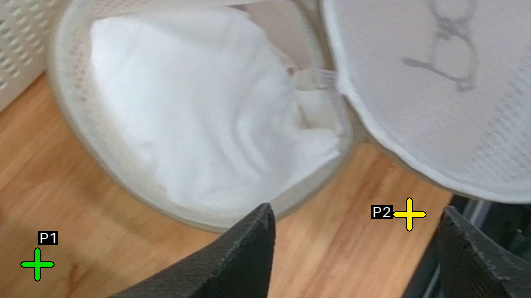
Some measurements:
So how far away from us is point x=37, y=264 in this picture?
347mm
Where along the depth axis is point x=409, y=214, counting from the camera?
388mm
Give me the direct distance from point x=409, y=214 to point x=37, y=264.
263mm
